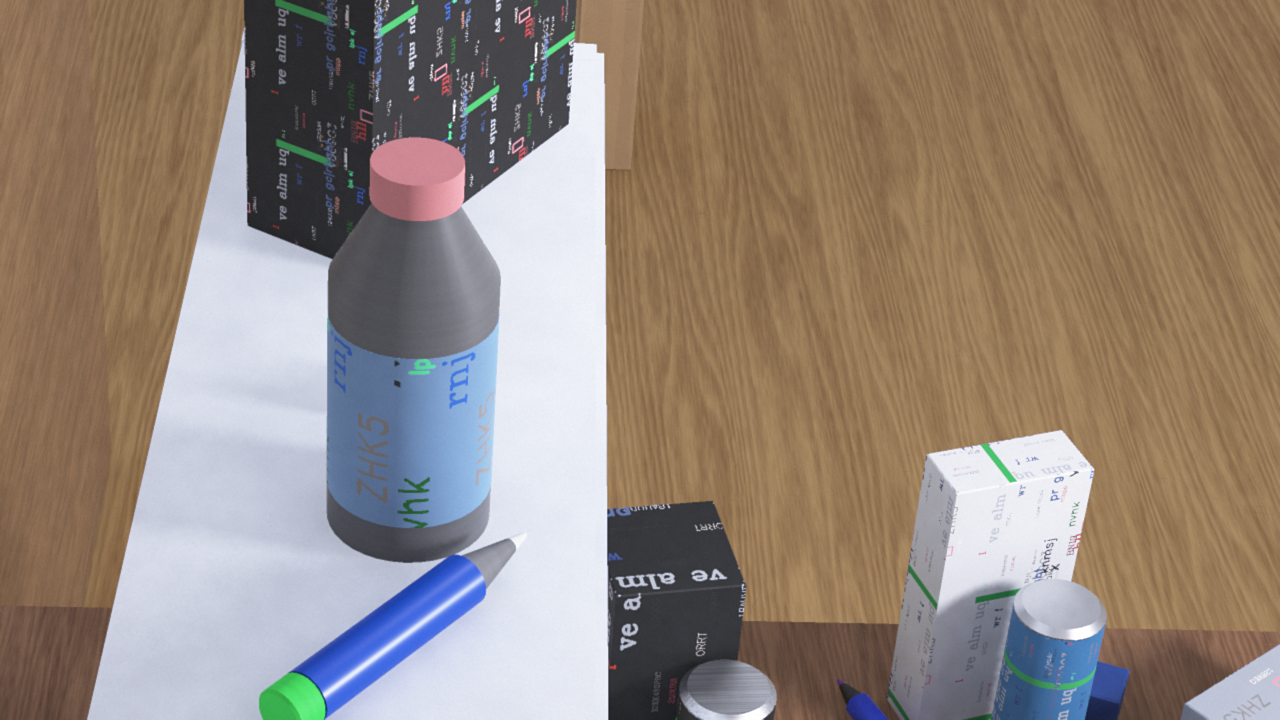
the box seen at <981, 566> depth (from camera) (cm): 156
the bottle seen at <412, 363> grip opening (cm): 6
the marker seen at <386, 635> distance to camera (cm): 85
